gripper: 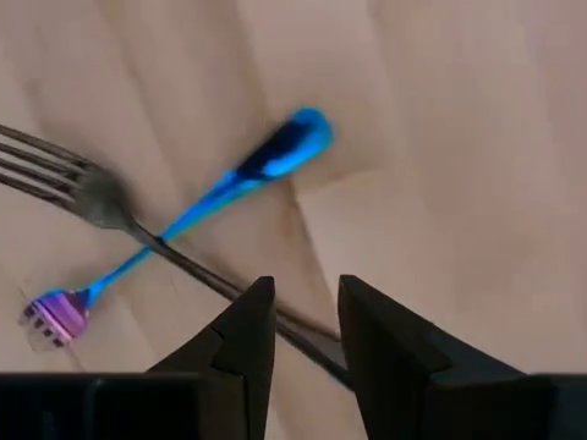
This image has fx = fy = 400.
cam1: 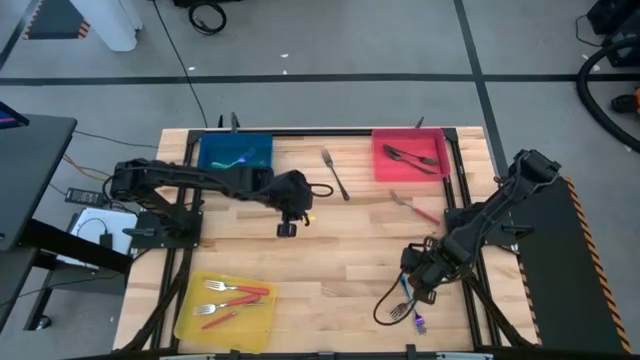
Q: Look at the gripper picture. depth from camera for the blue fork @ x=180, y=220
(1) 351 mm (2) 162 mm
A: (2) 162 mm
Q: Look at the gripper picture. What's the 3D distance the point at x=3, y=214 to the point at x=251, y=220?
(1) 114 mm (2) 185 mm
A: (1) 114 mm
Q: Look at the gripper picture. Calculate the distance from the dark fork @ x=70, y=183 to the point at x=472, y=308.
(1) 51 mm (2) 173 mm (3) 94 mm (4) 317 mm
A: (2) 173 mm
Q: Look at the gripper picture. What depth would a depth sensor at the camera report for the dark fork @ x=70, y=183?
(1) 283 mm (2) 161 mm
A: (2) 161 mm
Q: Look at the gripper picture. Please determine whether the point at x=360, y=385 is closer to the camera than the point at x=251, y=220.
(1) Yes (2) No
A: (1) Yes
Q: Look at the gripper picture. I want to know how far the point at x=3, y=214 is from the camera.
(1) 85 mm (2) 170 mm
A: (2) 170 mm
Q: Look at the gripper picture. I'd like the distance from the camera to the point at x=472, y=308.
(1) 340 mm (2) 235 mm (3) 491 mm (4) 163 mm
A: (4) 163 mm
